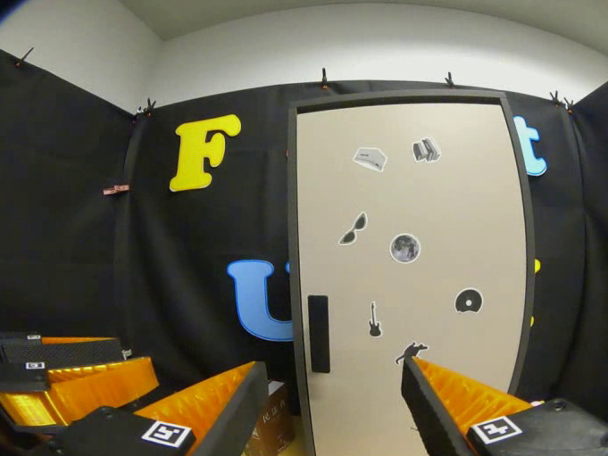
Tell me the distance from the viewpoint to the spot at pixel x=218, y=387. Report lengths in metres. About 0.110 metres.
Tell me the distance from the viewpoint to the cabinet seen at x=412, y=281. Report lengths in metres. About 0.392 metres.
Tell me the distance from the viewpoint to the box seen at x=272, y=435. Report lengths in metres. About 0.577 metres.
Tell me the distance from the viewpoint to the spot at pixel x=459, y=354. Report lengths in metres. About 0.356 metres.
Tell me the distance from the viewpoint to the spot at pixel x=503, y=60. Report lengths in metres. About 0.972 metres.
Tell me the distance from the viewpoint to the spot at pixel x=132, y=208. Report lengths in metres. About 1.110 metres.
